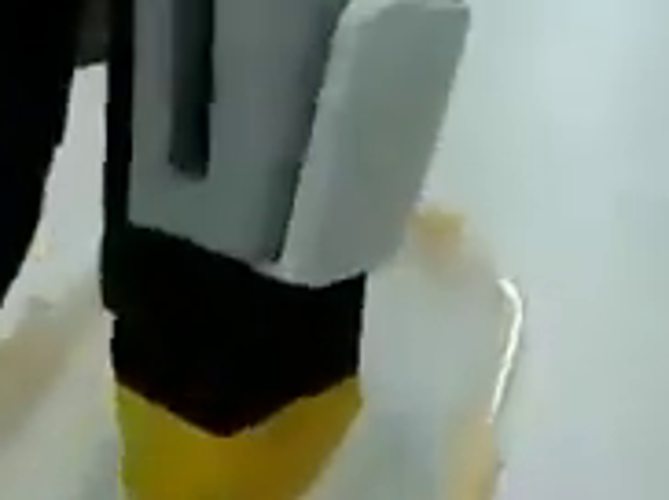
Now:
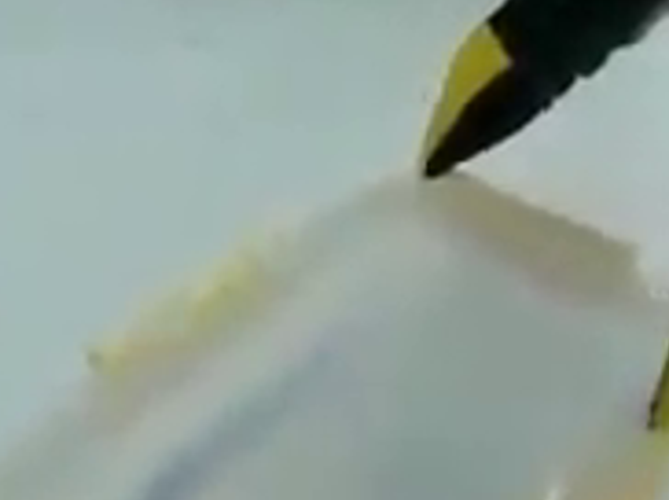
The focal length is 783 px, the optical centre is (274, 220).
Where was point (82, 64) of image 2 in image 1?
out of view
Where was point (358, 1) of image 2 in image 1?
out of view
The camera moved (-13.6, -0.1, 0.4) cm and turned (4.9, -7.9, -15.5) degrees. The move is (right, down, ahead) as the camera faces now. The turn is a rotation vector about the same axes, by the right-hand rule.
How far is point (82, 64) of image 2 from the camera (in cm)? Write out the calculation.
Match in image 1: out of view, so can't triangulate
Estimated depth ≈ 46.0 cm
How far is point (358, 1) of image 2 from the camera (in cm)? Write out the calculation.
Match in image 1: out of view, so can't triangulate
Estimated depth ≈ 54.0 cm
